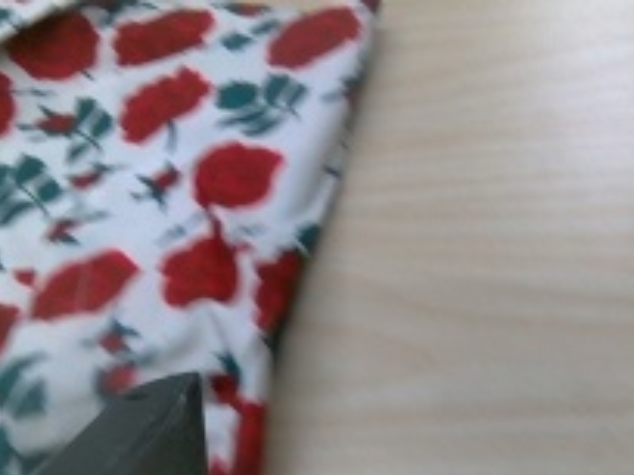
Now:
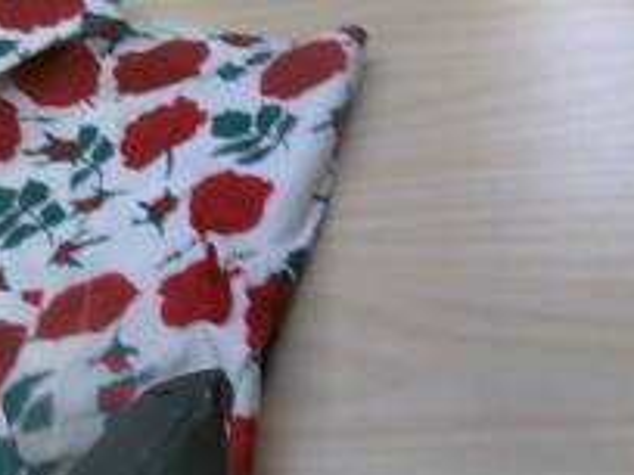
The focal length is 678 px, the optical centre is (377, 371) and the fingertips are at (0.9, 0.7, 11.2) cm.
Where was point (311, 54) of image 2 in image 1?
[321, 23]
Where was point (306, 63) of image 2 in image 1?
[315, 32]
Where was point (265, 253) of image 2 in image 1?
[275, 228]
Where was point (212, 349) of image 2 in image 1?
[219, 330]
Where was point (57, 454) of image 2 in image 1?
[49, 444]
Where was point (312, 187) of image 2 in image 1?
[324, 160]
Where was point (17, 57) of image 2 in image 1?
[10, 26]
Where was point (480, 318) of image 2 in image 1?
[505, 297]
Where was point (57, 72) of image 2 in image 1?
[53, 43]
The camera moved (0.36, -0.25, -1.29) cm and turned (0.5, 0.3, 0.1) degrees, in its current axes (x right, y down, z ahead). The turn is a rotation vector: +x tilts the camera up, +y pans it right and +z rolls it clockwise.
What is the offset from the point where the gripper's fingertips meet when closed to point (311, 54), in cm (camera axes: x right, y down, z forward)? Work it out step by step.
In image 1: (321, 23)
Lens distortion: small
Without the rotation = (321, 23) rotated by (-0.5, -0.3, -0.1) degrees = (317, 30)
Shift in y = 30 − 54 = -24 px
Pixels from centre = 30 − 371 = -341 px
Depth = (focal length × move down − pixels from centre × move ahead) ÷ shift = (678 × (-0.25) − (-341) × (-1.29)) ÷ (-24) = (-169.5 − 439.89) ÷ (-24) = -609.39 ÷ (-24) = 25.4 cm
Right of the camera = (x − centre x) × depth ÷ focal length = (311 − 377) × 25.4 ÷ 678 = -2.5 cm
Down from the camera = (y − centre y) × depth ÷ focal length = (54 − 371) × 25.4 ÷ 678 = -11.9 cm
Offset = (right, down, depth) − fingertips = (-2.5, -11.9, 25.4) − (0.9, 0.7, 11.2) = (-3.4, -12.6, 14.2) cm
Between the fingers? no
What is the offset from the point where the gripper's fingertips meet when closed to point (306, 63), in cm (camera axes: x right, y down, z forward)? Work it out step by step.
In image 1: (315, 32)
Lens distortion: small
Without the rotation = (315, 32) rotated by (-0.5, -0.3, -0.1) degrees = (311, 39)
Shift in y = 39 − 63 = -24 px
Pixels from centre = 39 − 371 = -332 px
Depth = (focal length × move down − pixels from centre × move ahead) ÷ shift = (678 × (-0.25) − (-332) × (-1.29)) ÷ (-24) = (-169.5 − 428.28) ÷ (-24) = -597.78 ÷ (-24) = 24.9 cm
Right of the camera = (x − centre x) × depth ÷ focal length = (306 − 377) × 24.9 ÷ 678 = -2.6 cm
Down from the camera = (y − centre y) × depth ÷ focal length = (63 − 371) × 24.9 ÷ 678 = -11.3 cm
Offset = (right, down, depth) − fingertips = (-2.6, -11.3, 24.9) − (0.9, 0.7, 11.2) = (-3.5, -12.0, 13.7) cm
Between the fingers? no
